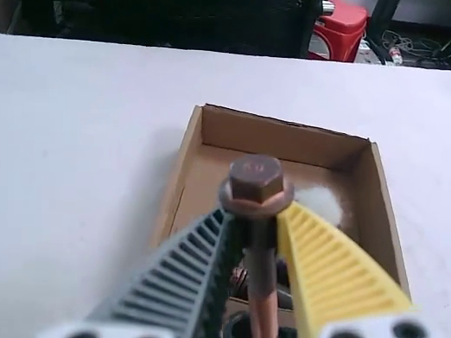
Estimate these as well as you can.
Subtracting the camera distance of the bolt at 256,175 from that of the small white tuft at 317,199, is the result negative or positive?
Positive
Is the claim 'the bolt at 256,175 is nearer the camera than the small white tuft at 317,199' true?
Yes
